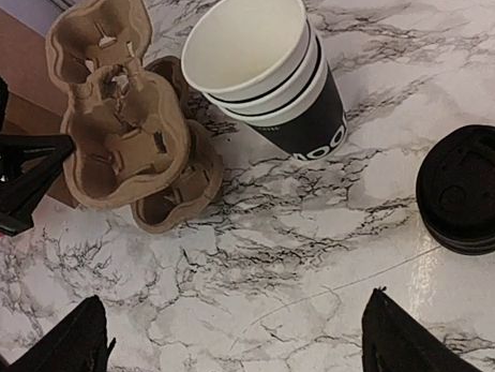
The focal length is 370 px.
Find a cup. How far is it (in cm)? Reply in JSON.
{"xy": [253, 51], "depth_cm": 25.4}
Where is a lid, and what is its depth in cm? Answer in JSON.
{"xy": [477, 177], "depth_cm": 20.6}
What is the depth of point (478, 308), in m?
0.198
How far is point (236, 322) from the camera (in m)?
0.288
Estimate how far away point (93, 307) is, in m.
0.086
